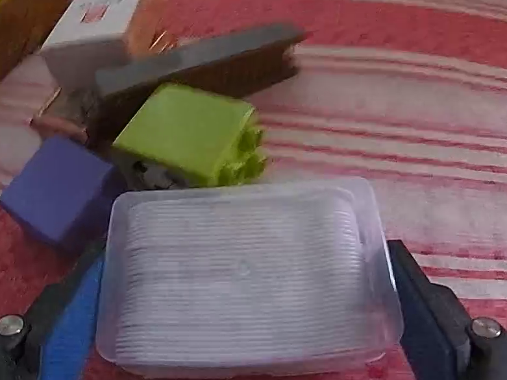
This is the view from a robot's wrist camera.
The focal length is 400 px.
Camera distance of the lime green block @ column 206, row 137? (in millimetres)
127
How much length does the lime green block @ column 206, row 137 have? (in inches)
1.8
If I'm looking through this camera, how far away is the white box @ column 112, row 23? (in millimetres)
153
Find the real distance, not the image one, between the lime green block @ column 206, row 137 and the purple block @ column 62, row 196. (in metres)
0.057
